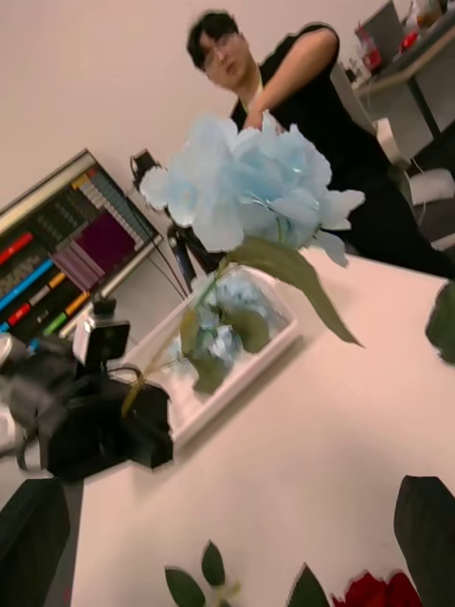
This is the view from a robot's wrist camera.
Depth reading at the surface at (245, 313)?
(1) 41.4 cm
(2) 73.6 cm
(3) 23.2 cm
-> 2
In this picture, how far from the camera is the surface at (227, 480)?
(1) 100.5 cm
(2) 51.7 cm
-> 2
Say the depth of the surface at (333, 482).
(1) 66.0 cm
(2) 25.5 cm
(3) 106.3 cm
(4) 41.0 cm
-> 4
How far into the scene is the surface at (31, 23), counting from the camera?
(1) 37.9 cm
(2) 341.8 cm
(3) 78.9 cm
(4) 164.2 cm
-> 4
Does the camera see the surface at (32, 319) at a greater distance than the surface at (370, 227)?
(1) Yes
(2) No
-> 1
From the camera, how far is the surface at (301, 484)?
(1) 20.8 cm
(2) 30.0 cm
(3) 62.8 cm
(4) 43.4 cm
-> 4
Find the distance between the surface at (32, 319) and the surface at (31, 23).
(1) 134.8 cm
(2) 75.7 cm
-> 1
